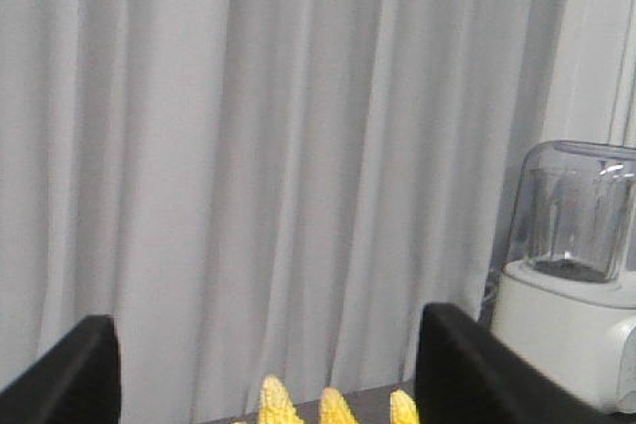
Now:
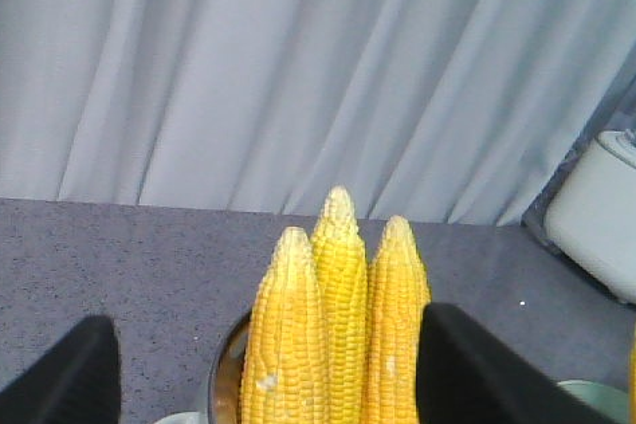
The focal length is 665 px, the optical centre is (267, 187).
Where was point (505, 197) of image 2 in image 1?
hidden
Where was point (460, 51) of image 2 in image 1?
[360, 227]
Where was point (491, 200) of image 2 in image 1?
hidden
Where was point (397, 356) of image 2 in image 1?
out of view
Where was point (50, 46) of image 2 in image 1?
out of view
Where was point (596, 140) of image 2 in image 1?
[503, 273]
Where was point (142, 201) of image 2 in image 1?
out of view
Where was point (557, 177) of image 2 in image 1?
[484, 313]
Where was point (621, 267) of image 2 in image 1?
[566, 383]
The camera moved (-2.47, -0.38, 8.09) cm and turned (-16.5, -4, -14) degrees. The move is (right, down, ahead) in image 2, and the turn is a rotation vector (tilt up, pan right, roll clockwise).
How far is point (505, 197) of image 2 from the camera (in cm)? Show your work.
In image 1: hidden, so can't triangulate
Depth by eye ≈ 95.0 cm
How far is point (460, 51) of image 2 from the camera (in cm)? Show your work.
In image 1: (360, 227)
Lens distortion: small
Corrected for the turn = (360, 227) rotated by (16.5, 4, 14) degrees = (421, 62)
Parallax in x = 421 − 460 = -39 px
Pixels from centre = 421 − 267 = 154 px
Depth = (focal length × move right − pixels from centre × move ahead) / parallax = (665 × (-2.47) − 154 × 8.09) / (-39) = (-1642.55 − 1245.86) / (-39) = -2888.41 / (-39) = 74.1 cm
